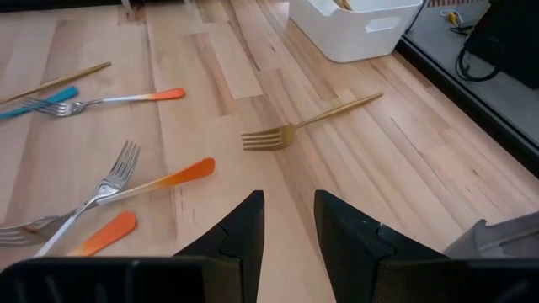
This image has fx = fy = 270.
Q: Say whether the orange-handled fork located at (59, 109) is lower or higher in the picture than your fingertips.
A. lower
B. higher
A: B. higher
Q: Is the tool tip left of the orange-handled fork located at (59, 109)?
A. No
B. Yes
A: A. No
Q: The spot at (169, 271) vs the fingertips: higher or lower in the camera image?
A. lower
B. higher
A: A. lower
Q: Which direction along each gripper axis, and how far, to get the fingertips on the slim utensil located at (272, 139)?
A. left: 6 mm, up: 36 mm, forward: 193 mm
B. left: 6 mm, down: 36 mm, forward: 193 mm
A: B. left: 6 mm, down: 36 mm, forward: 193 mm
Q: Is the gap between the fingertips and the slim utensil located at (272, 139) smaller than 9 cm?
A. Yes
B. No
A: B. No
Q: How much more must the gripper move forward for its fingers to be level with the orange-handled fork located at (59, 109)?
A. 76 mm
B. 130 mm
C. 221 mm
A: C. 221 mm
